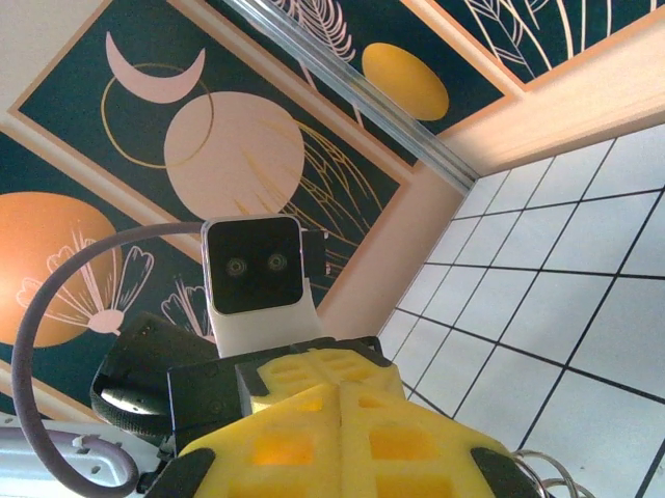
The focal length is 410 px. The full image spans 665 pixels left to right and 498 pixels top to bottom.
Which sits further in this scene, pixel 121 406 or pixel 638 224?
pixel 638 224

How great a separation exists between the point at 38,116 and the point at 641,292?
862 mm

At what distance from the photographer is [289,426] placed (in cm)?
7.0

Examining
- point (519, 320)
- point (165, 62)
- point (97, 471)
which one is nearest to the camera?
point (97, 471)

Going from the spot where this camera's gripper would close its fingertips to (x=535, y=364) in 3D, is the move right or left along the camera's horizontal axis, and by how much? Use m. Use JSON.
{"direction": "right", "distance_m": 0.198}

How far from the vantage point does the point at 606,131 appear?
1.746 feet

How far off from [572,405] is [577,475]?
5.8cm

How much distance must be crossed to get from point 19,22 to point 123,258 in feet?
1.370

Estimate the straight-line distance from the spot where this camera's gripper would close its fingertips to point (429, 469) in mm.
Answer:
37

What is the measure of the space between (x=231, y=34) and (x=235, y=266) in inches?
28.18

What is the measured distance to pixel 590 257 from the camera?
42.3cm

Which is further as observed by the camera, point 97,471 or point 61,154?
point 61,154

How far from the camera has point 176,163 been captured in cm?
73.0

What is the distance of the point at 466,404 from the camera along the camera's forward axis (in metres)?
0.449

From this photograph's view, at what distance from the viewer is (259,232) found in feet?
0.588

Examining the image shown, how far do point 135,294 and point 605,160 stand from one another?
0.736 meters

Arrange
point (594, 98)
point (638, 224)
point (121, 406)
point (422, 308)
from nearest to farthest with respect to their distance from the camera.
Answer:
point (121, 406)
point (638, 224)
point (594, 98)
point (422, 308)

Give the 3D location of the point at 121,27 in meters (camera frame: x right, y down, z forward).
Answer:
(-0.366, -0.392, 0.704)

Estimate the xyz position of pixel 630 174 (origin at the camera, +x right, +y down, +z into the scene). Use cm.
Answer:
(32.7, -8.6, 44.6)

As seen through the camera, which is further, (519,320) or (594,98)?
(594,98)

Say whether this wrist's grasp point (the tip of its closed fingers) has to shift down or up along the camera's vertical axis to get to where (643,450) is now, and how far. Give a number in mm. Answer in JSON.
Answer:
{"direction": "down", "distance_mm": 100}

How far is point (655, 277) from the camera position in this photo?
346 millimetres

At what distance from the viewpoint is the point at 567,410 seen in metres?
0.341

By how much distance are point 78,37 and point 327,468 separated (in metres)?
0.860

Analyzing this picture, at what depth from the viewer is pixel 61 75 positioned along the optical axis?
2.241 ft

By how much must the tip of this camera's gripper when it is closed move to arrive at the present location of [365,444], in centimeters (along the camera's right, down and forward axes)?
(0.3, -0.4, -2.9)

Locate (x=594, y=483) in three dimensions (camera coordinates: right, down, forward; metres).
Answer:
(0.187, 0.164, 0.289)
